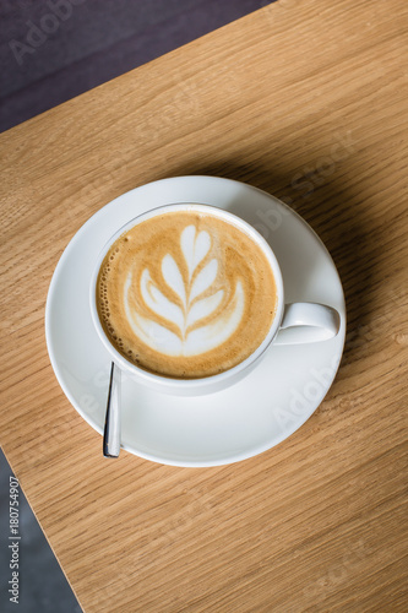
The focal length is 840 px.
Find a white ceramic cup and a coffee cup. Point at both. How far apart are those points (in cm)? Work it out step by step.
White ceramic cup: at (279, 329), depth ≈ 41.5 cm
Coffee cup: at (196, 299), depth ≈ 42.5 cm
Difference in the image plane ≈ 4.4 cm
Depth difference = 42.5 - 41.5 = 1.0 cm
Straight-line distance = sqrt(difference in the image plane^2 + depth difference^2) = sqrt(4.4^2 + 1.0^2) = 4.5 cm
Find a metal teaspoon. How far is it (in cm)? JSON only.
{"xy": [113, 416], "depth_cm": 42.2}
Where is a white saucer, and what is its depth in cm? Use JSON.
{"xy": [234, 405], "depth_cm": 43.1}
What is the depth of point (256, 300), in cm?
42.2
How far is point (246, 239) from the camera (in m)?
0.43
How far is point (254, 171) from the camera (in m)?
0.48
